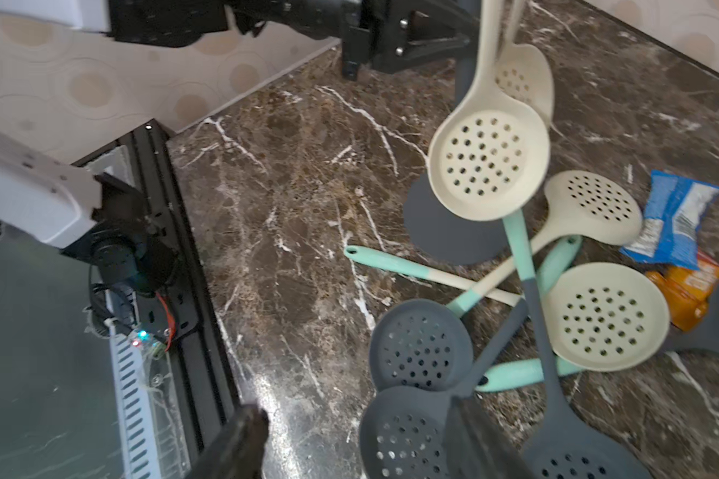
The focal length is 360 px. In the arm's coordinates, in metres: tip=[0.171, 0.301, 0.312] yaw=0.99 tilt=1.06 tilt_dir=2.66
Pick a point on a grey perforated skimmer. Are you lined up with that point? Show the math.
Grey perforated skimmer: at (404, 442)
Going straight down, the gripper lands at: (416, 455)
Gap right in the picture: about -0.009 m
Gap up in the picture: about 0.008 m
Picture right, in the arm's axes = (cos(yaw), sin(yaw)) = (cos(0.99), sin(0.99)) = (0.549, 0.836)
Picture up, in the arm's axes = (-sin(yaw), cos(yaw)) = (-0.836, 0.549)
Move = gap right * picture right + gap up * picture up = -0.009 * (0.549, 0.836) + 0.008 * (-0.836, 0.549) = (-0.012, -0.003) m
Goal = tip + move = (0.171, 0.301) + (-0.012, -0.003) = (0.159, 0.298) m
Distance to move = sqrt((-0.012)^2 + (-0.003)^2) = 0.012 m
Lined up (within 0.02 m)? 0.012 < 0.02, so yes
